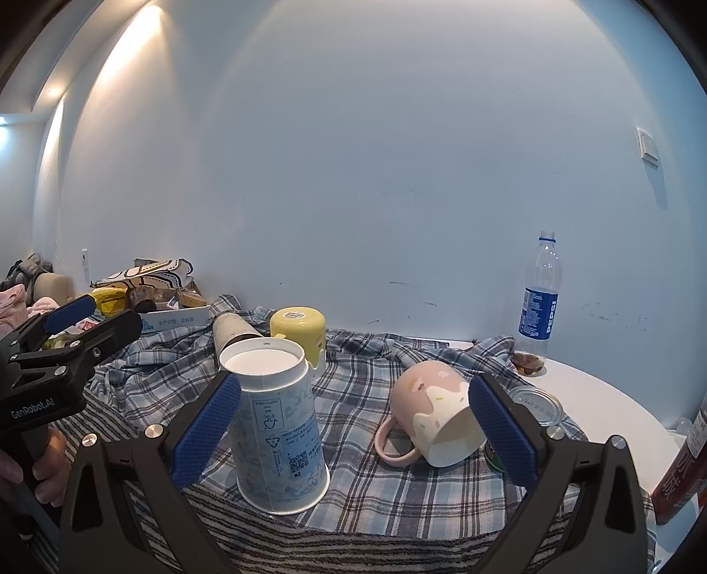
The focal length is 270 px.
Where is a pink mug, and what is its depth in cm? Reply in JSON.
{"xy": [431, 395], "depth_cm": 22.4}
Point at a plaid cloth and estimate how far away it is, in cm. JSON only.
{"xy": [163, 371], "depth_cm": 32.6}
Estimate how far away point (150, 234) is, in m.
0.647
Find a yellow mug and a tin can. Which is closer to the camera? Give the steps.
Yellow mug: pixel (303, 326), depth ≈ 36.4 cm
Tin can: pixel (541, 403), depth ≈ 19.7 cm
Comparison: 19.7 < 36.4
Closer to the camera: tin can
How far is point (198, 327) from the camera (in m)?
0.456
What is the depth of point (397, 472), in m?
0.213
